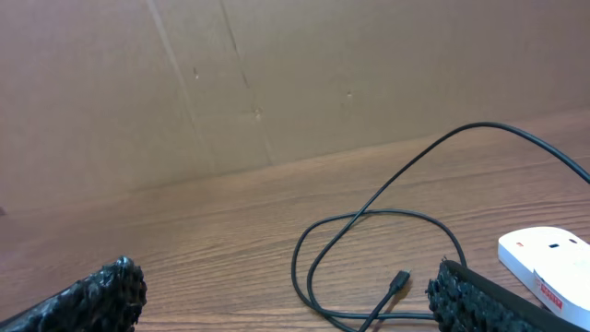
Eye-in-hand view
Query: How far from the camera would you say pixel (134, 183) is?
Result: 74.6 centimetres.
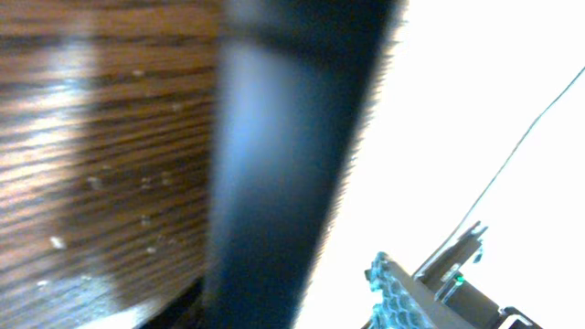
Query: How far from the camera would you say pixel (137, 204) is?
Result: 6.3 centimetres.
